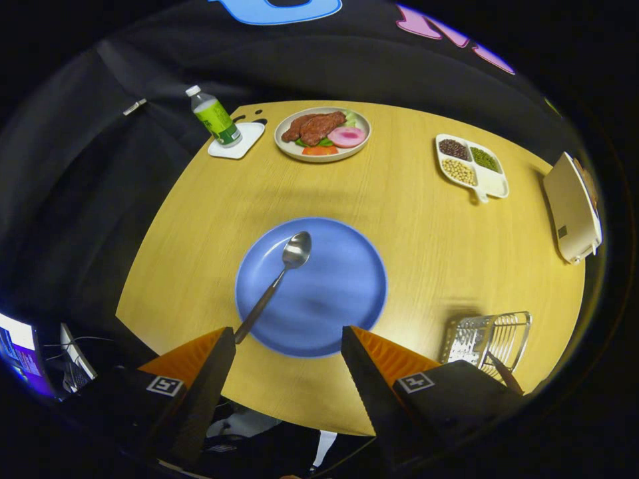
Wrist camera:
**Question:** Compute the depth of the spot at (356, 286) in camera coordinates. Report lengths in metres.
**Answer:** 0.271 m

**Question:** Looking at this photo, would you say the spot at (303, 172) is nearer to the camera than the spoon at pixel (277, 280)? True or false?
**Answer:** false

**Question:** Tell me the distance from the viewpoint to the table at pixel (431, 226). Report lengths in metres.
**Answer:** 0.301 m

